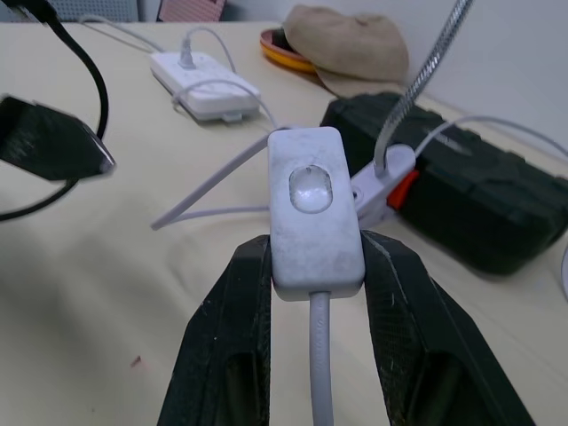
Q1. Looking at the switch, how wide is it (inches)?
A1. 0.5 inches

Q2. What's the distance to the switch from the camera position (inches)?
A2. 3.8 inches

